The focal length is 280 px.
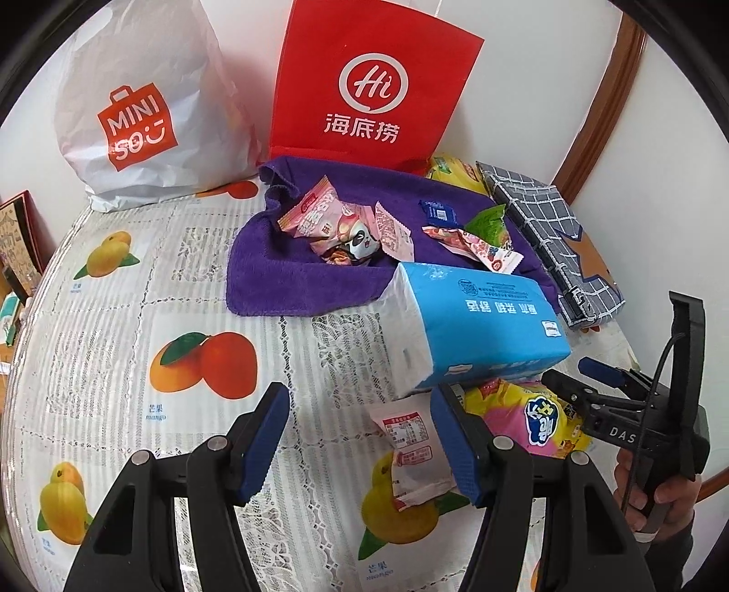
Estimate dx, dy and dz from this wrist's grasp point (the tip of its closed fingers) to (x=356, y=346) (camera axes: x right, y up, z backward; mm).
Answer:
(-3, 12, -84)

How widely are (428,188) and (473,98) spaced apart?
0.806 ft

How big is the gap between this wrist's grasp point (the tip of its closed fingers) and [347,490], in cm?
7.6

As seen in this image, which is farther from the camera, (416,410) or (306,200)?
(306,200)

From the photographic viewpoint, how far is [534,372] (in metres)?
0.209

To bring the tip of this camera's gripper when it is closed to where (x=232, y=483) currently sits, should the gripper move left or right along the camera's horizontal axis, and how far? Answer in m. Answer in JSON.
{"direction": "left", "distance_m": 0.034}

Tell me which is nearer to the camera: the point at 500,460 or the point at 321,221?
the point at 500,460

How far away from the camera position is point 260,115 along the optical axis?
1.079 ft

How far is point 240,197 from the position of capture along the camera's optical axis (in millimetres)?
296

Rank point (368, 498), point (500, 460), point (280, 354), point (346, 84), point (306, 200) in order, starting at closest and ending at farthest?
point (500, 460)
point (368, 498)
point (280, 354)
point (306, 200)
point (346, 84)

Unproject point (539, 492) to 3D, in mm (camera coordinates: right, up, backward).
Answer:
(54, -53, -59)

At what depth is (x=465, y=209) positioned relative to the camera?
1.277 feet

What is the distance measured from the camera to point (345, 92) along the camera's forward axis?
254 mm

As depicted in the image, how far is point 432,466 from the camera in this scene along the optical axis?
152 mm

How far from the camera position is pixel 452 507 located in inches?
5.93

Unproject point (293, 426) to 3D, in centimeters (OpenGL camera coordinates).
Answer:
(-4.3, -7.1, -16.7)

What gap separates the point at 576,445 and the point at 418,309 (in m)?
0.176

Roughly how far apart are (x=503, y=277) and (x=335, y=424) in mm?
180

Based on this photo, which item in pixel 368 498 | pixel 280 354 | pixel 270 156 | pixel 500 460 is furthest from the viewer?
pixel 270 156

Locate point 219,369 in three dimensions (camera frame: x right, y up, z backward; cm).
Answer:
(-9.7, -3.7, -17.5)

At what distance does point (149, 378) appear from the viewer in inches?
6.05

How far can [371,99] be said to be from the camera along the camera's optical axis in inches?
10.44

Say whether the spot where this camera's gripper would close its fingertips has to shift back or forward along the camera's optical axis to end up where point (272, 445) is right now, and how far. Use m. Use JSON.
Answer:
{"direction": "back", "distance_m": 0.041}

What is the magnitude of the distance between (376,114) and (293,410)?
0.339 m

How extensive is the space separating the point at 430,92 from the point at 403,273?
0.267 m

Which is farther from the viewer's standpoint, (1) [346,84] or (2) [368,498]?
(1) [346,84]

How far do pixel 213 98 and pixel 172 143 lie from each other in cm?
6.5
